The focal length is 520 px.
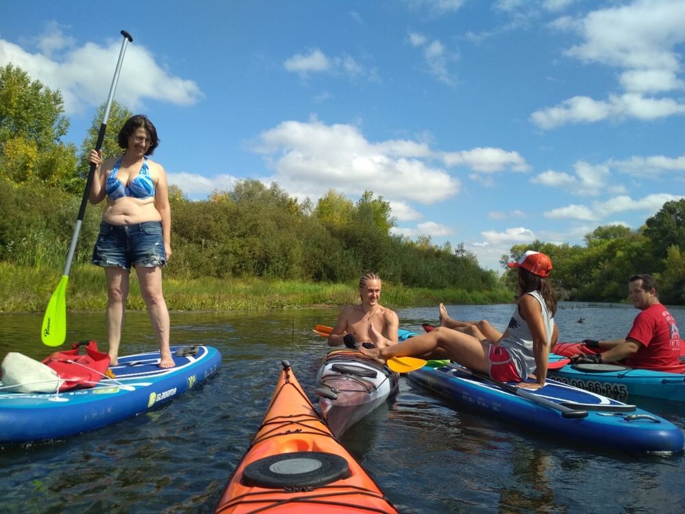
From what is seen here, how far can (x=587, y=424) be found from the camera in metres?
3.90

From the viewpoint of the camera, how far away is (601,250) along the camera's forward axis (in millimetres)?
70625

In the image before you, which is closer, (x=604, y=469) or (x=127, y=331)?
(x=604, y=469)

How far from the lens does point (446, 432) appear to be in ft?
14.1

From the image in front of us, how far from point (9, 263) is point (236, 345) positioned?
9814 millimetres

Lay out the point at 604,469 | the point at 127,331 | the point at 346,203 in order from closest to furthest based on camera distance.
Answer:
1. the point at 604,469
2. the point at 127,331
3. the point at 346,203

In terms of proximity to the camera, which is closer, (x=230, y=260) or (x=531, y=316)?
(x=531, y=316)

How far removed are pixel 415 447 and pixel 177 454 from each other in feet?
5.52

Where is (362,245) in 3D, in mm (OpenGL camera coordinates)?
(1152, 645, -29922)

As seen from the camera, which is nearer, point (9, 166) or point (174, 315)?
point (174, 315)

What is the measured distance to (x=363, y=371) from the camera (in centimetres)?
470

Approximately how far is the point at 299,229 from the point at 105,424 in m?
25.5

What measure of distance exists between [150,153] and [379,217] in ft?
148

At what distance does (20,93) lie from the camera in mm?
30141

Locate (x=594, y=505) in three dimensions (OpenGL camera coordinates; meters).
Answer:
(1.42, -1.39, -2.95)

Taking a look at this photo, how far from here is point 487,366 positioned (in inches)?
198

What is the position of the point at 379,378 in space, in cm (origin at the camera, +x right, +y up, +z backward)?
(33, -109, -470)

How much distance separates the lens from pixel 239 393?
17.2 feet

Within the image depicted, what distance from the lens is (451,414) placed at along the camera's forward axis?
4.84 metres

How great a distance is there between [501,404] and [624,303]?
155 ft

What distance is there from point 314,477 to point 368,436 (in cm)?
206

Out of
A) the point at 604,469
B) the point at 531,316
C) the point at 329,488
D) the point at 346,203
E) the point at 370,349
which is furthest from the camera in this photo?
the point at 346,203

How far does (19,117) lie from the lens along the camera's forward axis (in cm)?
3078
